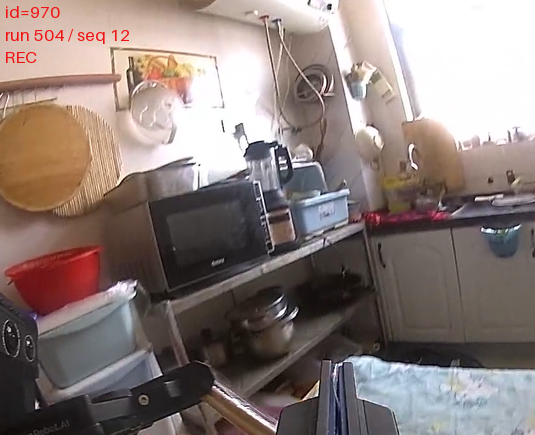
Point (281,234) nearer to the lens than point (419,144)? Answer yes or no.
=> Yes
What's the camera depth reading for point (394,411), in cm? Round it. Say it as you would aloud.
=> Fifty-eight centimetres
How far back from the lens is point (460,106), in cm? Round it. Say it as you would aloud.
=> Two hundred two centimetres
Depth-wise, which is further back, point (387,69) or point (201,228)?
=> Point (387,69)
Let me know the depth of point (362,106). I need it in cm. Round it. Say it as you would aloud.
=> Two hundred twenty-one centimetres
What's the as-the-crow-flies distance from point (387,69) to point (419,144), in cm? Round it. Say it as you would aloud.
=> Fifty-five centimetres
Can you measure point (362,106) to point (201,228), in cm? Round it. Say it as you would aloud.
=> One hundred fifty-two centimetres
